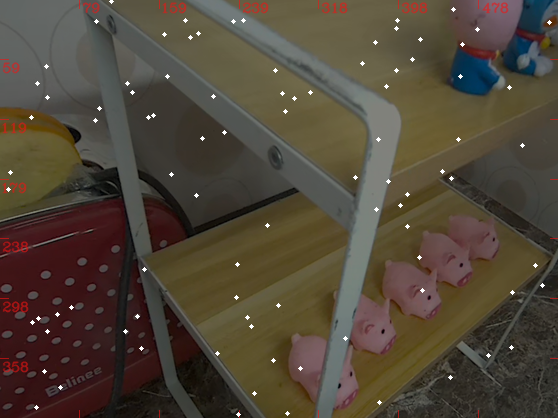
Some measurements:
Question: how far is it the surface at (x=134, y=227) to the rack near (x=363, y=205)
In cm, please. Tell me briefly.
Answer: Straight line: 25.1 centimeters.

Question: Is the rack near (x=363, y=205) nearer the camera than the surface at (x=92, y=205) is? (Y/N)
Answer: Y.

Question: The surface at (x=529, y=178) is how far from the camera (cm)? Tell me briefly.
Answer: Estimated at 74.0 centimeters.

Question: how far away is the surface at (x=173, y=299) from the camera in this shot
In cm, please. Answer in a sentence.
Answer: The surface at (x=173, y=299) sits about 33.2 centimeters away.

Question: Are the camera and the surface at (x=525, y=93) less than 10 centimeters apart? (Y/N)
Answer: N.

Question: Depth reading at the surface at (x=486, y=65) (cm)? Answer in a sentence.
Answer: The camera is 18.6 centimeters from the surface at (x=486, y=65).

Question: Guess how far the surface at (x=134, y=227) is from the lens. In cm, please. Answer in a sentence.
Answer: It's 34.7 centimeters away.

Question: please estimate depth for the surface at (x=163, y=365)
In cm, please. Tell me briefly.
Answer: 44.1 centimeters or so.

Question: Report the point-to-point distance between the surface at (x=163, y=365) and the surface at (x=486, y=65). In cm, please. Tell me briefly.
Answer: Best guess: 37.7 centimeters.

